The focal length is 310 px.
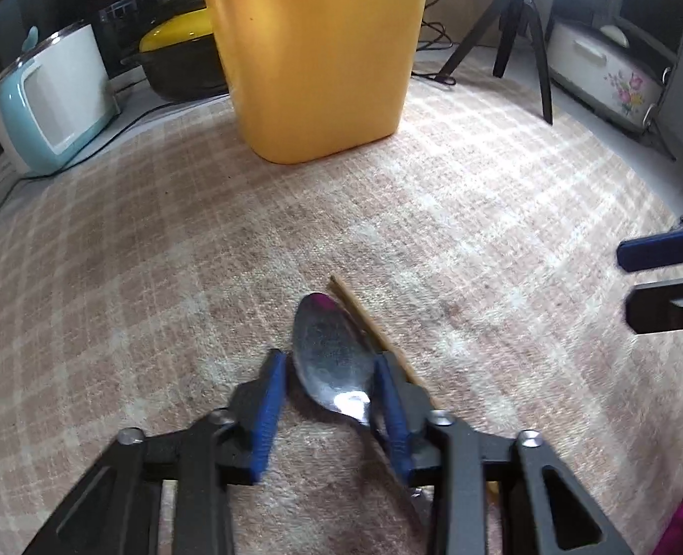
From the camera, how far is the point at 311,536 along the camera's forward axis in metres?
0.086

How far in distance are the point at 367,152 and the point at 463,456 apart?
7.81 inches

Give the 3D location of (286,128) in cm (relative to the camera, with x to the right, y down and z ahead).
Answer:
(-3.3, -9.1, 17.1)

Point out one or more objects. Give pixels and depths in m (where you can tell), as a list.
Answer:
- wooden chopstick [365,320]: 0.135 m
- yellow lid [180,29]
- metal spoon [331,351]: 0.122 m
- flowered cooker [606,76]
- blue-and-white appliance [52,100]

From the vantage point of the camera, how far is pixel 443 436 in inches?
2.75

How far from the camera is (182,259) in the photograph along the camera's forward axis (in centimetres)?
15.4

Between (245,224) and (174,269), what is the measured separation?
0.157 feet

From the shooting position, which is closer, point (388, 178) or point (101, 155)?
point (388, 178)

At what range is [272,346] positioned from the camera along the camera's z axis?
0.130 meters

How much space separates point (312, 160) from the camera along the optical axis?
0.201m

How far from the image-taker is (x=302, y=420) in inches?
4.45

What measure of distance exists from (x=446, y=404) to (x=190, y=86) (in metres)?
0.360

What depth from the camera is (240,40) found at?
0.387 feet

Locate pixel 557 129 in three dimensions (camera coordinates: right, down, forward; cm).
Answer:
(26.2, -17.8, 27.2)

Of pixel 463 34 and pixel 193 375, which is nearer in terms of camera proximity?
pixel 193 375

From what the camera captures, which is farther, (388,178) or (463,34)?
(463,34)

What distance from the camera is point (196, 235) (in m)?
0.164

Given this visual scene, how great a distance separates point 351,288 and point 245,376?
0.064 m
